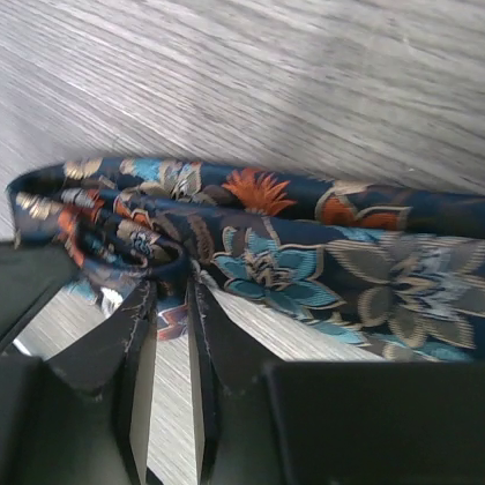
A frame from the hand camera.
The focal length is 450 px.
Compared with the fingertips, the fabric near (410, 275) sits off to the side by 5.2 centimetres to the right.
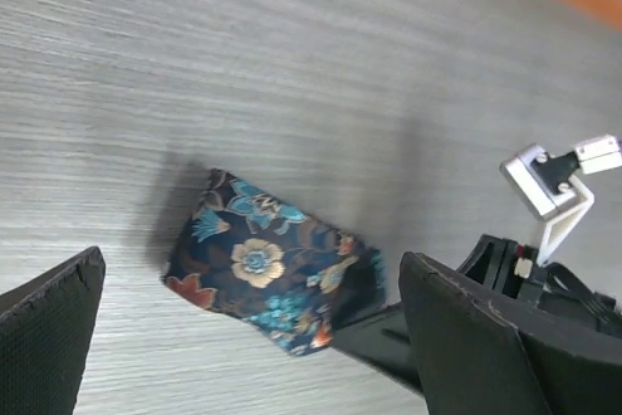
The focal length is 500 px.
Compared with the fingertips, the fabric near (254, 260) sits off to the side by 0.3 centimetres to the left.
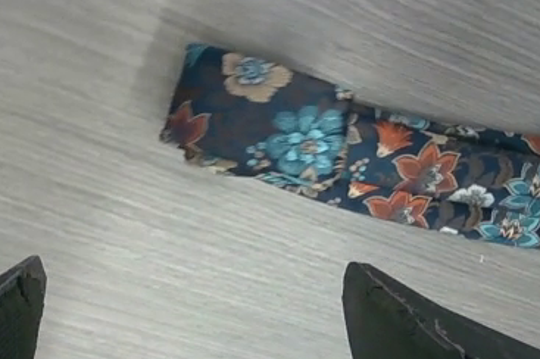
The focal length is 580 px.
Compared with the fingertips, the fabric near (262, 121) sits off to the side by 2.3 centimetres to the right.
